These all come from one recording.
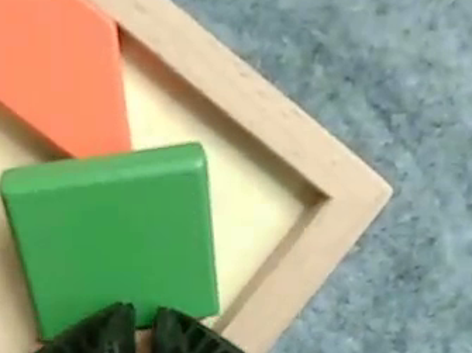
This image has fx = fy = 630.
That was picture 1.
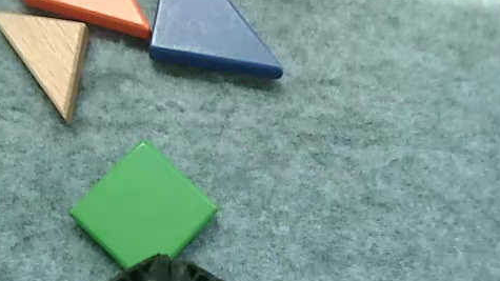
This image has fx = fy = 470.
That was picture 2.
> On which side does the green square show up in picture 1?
left
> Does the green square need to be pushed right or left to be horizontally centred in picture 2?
right
